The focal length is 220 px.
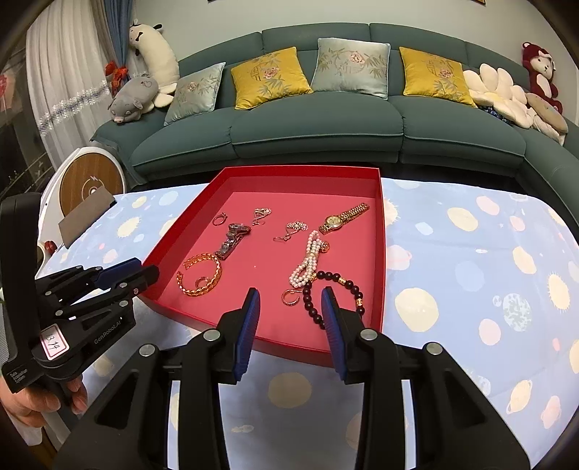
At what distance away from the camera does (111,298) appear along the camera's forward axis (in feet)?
0.380

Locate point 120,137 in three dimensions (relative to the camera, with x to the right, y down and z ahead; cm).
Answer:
(-101.4, -58.7, 95.4)

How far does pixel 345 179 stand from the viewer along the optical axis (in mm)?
294

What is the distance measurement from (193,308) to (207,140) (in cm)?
86.9

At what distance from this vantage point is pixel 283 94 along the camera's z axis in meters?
0.990

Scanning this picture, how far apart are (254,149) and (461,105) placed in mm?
1010

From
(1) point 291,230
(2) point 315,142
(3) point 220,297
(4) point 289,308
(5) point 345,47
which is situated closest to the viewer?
(4) point 289,308

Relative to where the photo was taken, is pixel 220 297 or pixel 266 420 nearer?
pixel 266 420

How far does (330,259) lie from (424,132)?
745mm

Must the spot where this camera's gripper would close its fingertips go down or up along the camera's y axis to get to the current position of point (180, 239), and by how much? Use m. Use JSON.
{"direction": "up", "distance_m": 0.031}

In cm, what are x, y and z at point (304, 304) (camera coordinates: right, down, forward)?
(1.4, 6.6, 20.4)

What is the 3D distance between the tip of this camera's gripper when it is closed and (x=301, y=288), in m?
0.091

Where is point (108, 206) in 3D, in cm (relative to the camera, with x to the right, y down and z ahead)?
(-49.4, -7.6, 45.4)

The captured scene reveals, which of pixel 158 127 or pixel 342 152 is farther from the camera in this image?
pixel 158 127

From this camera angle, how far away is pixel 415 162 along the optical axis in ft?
2.555

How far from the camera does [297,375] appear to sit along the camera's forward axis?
0.155 m

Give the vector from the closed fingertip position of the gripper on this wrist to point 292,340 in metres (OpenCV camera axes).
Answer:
(0.001, 0.055, 0.049)

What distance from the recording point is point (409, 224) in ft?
0.836

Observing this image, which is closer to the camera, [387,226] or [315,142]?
[387,226]

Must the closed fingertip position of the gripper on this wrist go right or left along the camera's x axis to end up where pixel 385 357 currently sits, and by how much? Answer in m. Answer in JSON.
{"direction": "right", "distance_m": 0.032}

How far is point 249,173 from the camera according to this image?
33.3cm

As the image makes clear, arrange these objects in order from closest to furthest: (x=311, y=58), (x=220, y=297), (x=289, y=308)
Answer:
(x=289, y=308), (x=220, y=297), (x=311, y=58)

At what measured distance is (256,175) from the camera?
0.331 meters

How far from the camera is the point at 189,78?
1.102 metres

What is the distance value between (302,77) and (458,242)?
1170 mm

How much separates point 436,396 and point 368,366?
0.092 feet

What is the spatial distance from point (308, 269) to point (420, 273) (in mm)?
119
